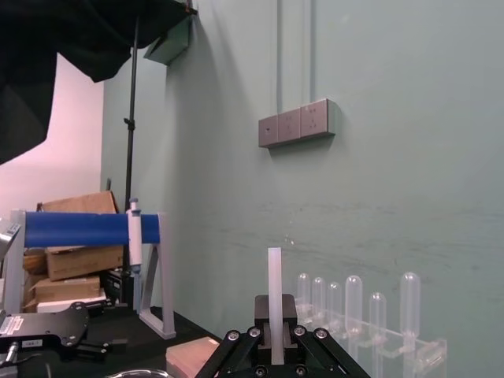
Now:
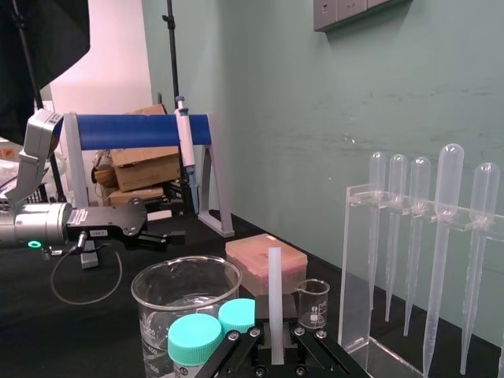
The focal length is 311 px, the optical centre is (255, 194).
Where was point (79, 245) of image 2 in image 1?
[8, 358]
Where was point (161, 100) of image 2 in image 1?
[110, 186]
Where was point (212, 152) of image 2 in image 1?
[159, 250]
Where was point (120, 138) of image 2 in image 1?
[69, 235]
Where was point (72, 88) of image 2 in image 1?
[14, 168]
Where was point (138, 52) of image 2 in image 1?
[92, 139]
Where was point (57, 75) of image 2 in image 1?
[5, 161]
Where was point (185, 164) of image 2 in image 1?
[132, 263]
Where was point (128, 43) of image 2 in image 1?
[84, 131]
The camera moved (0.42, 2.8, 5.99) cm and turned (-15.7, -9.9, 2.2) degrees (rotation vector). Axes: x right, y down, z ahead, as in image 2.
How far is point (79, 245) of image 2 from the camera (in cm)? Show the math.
Match in image 1: (8, 358)
Lens distortion: small
Corrected for the turn = (8, 358) rotated by (15.7, 9.9, -2.2) degrees = (107, 256)
Shift in x = 107 - 79 = 28 px
Pixels from centre = 107 - 255 = -148 px
Depth = (focal length · move right - pixels from centre · move ahead) / shift = (311 · 0.42 - (-148) · 5.99) / 28 = (130.62 - (-886.52)) / 28 = 1017.14 / 28 = 36.3 cm
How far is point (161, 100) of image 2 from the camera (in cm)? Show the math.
Match in image 1: (110, 186)
Lens distortion: small
Corrected for the turn = (110, 186) rotated by (15.7, 9.9, -2.2) degrees = (165, 106)
Shift in y = 106 - 100 = 6 px, too small to triangulate
Depth by eye ≈ 226.4 cm
